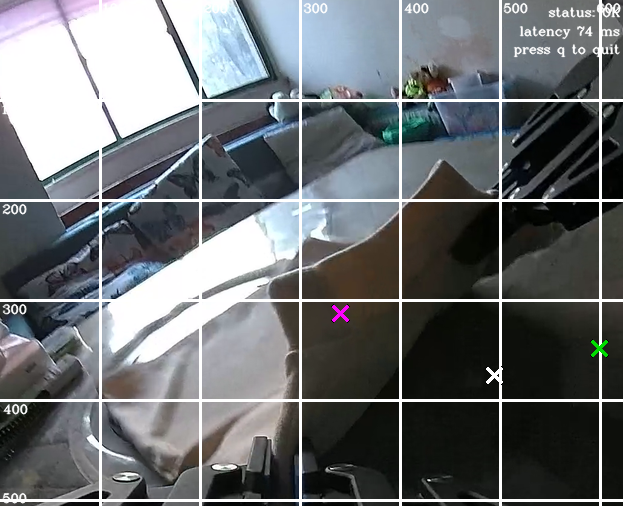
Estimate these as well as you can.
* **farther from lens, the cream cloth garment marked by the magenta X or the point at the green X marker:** point at the green X marker
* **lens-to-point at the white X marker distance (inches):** 9.2
